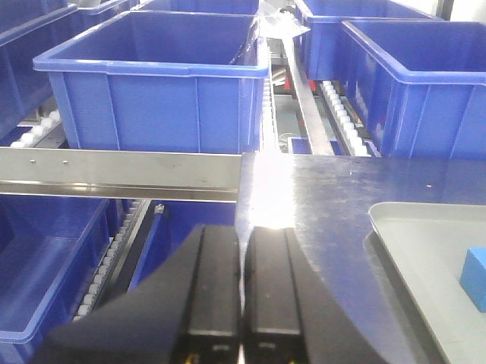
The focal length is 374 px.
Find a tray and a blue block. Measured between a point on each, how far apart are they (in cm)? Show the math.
Tray: at (414, 250), depth ≈ 36.7 cm
Blue block: at (476, 277), depth ≈ 29.5 cm
Offset across the image ≈ 1.6 cm
Depth offset = 36.7 - 29.5 = 7.2 cm
Straight-line distance = √(offset across the image² + depth offset²) = √(1.6² + 7.2²) = 7.4 cm
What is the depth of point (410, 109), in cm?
57.4
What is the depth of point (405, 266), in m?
0.344
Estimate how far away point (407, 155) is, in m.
0.613
